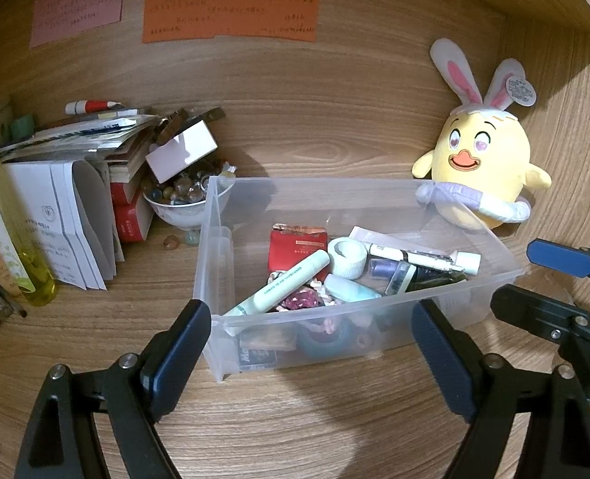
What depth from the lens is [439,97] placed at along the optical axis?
1.138 feet

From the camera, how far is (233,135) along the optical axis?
0.332m

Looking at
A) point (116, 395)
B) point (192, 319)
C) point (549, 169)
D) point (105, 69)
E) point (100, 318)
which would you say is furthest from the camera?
point (549, 169)

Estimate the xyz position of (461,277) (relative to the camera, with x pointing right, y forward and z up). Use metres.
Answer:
(0.147, 0.217, -0.035)

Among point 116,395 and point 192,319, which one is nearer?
point 116,395

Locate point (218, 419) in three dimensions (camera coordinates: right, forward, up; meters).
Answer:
(-0.053, 0.157, -0.121)

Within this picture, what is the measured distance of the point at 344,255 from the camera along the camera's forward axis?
273 millimetres

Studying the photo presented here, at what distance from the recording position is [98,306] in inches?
8.40

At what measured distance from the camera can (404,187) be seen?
29.7 centimetres

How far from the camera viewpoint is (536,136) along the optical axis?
0.915ft

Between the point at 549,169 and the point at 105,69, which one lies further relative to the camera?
the point at 549,169

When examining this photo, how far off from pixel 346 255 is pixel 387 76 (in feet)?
0.825

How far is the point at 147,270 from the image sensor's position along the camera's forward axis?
0.848 feet

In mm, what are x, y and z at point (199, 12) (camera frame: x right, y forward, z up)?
(-114, 227, 253)

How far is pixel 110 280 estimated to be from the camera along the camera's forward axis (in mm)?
240

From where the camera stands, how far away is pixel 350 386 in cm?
18.4

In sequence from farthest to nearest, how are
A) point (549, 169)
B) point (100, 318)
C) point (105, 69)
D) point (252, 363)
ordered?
point (549, 169), point (105, 69), point (100, 318), point (252, 363)

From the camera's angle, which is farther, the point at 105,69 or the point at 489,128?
the point at 489,128

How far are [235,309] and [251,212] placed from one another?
12.2cm

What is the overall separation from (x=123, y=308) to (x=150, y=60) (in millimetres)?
271

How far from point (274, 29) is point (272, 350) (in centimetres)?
32.6

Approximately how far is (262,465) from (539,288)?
370 mm

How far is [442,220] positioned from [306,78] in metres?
0.238
